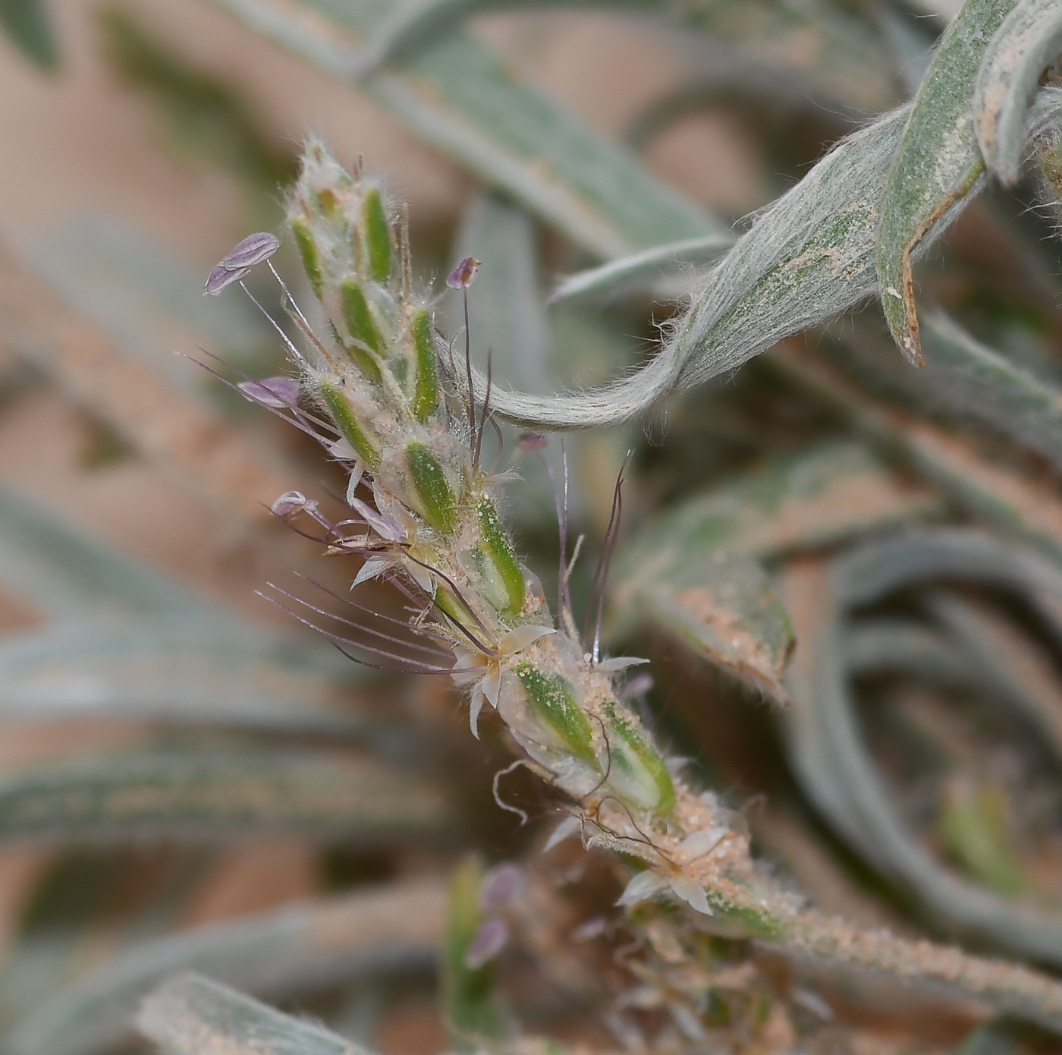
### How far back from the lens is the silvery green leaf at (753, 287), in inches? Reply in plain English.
Measured from the camera, the silvery green leaf at (753, 287) is 2.1 in away.

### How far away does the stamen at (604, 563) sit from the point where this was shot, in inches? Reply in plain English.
The stamen at (604, 563) sits 2.5 in from the camera.

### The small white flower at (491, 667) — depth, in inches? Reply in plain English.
From the viewpoint of this photo, the small white flower at (491, 667) is 2.1 in away.

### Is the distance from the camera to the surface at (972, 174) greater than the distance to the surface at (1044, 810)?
no

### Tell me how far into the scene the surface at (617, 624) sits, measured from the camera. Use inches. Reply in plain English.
From where the picture was taken, the surface at (617, 624) is about 2.9 in away.

